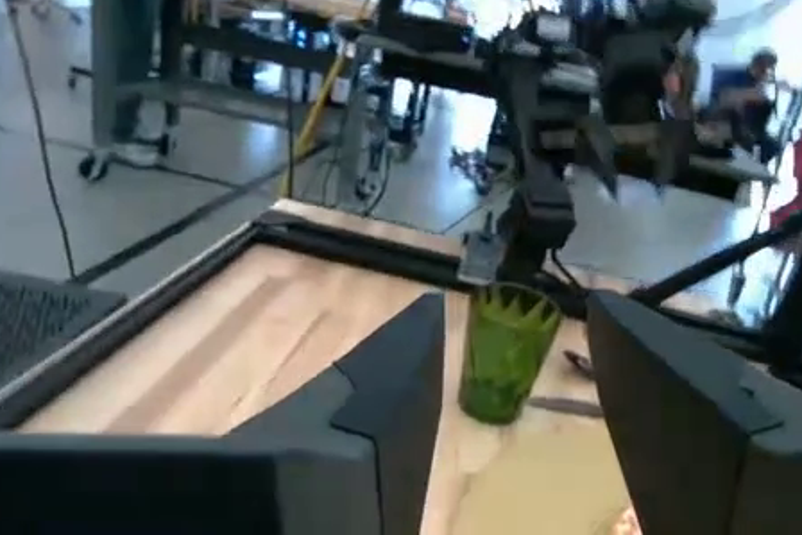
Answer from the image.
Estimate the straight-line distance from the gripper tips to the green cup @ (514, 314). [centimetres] 44.1
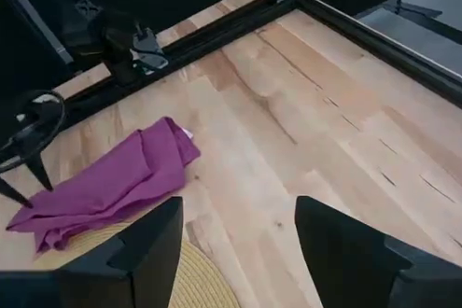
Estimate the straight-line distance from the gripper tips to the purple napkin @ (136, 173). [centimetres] 35.6
